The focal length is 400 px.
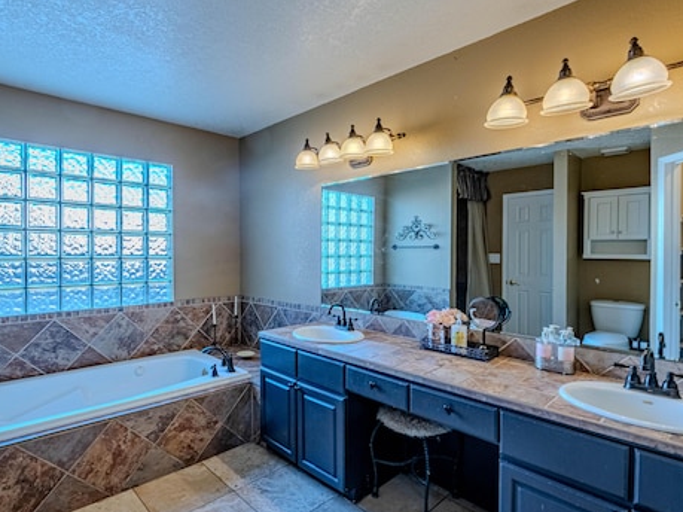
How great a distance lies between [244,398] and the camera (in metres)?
2.86

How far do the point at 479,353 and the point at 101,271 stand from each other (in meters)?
2.84

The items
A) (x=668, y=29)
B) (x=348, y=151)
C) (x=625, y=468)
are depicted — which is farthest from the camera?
(x=348, y=151)

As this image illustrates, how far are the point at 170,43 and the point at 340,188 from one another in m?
1.46

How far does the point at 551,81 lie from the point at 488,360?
1.40 metres

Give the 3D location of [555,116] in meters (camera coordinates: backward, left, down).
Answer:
(-2.05, -1.02, -0.67)

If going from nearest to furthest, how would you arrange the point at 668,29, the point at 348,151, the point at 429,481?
the point at 668,29 → the point at 429,481 → the point at 348,151

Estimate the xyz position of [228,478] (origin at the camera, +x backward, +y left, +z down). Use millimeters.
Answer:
(-2413, 718, 1401)

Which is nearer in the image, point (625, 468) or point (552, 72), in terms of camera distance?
point (625, 468)

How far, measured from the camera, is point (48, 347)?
2751mm

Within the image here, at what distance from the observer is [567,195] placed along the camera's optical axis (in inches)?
80.1

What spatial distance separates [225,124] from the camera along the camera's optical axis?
3525mm

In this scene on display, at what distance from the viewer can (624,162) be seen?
1.88m

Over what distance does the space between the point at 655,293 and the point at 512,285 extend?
579 millimetres

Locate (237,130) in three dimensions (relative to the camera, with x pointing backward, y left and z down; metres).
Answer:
(-3.71, 0.99, -1.17)

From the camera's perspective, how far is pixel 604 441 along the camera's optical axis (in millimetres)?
1348

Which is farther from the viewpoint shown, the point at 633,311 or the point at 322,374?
the point at 322,374

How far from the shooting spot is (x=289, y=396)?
250cm

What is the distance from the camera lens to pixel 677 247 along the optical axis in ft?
5.80

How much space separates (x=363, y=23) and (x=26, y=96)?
2410 mm

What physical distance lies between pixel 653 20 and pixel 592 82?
0.28 metres

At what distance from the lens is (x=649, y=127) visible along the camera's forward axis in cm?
181

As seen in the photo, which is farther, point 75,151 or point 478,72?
point 75,151
